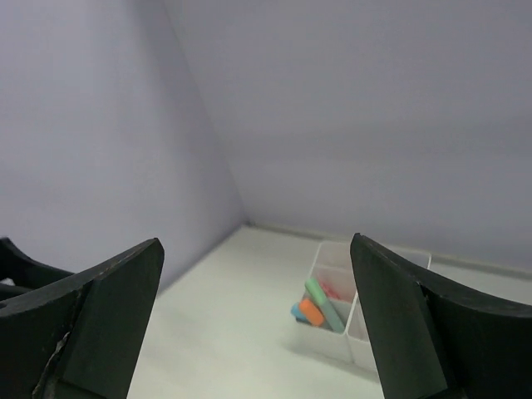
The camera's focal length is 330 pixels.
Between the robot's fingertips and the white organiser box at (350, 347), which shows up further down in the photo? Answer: the white organiser box at (350, 347)
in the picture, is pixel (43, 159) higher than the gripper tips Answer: yes
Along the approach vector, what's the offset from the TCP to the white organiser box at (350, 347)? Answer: 6.8cm
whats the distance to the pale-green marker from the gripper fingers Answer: 44.6cm
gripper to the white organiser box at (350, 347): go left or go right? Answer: right
